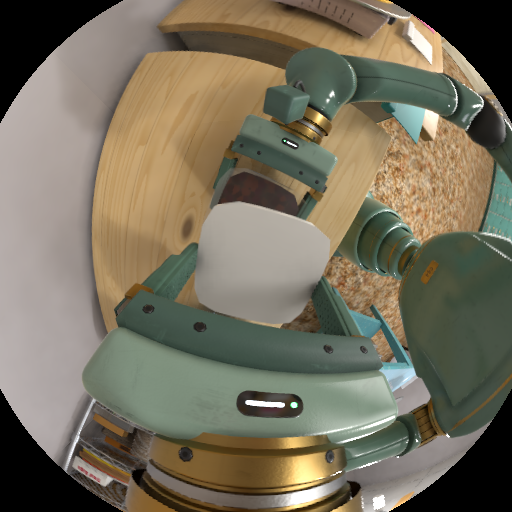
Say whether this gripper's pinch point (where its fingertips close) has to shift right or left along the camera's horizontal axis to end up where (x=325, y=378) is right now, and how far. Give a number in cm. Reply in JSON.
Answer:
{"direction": "right", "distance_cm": 2.1}

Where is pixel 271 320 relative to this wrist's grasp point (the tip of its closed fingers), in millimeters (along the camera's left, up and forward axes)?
(-13, -52, 12)

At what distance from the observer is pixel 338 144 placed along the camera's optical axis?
226 millimetres

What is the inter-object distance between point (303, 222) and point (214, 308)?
0.371 feet

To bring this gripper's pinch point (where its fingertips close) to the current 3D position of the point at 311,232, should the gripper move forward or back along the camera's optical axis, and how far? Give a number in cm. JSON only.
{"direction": "back", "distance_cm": 2.6}

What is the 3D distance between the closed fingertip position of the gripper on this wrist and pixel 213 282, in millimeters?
41

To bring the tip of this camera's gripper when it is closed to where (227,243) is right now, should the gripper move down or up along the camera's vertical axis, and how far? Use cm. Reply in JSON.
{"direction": "up", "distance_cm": 2.2}

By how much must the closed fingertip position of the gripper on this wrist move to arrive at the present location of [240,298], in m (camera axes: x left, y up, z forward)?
(0.016, -0.026, 0.001)

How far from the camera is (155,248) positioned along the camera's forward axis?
1.043ft

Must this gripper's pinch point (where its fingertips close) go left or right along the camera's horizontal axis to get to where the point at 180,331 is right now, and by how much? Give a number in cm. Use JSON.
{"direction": "left", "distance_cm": 2.7}

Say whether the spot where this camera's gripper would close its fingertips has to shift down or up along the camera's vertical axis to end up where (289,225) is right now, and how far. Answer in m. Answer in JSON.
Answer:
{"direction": "up", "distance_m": 0.034}

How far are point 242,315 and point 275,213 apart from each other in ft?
0.333

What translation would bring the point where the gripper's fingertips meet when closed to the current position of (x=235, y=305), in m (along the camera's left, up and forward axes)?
(0.021, -0.034, 0.005)

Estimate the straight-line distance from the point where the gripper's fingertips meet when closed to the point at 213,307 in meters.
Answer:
0.058

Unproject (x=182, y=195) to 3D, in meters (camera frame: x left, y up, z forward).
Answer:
(0.129, 0.106, 0.273)

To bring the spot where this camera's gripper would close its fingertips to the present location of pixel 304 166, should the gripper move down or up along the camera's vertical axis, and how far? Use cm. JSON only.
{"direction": "up", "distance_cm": 10.9}

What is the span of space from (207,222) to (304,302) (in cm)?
11.0

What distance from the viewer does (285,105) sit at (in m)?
0.082

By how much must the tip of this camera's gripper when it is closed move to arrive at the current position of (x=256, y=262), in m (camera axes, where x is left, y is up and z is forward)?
(0.002, 0.007, -0.015)

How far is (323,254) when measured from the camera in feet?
0.437
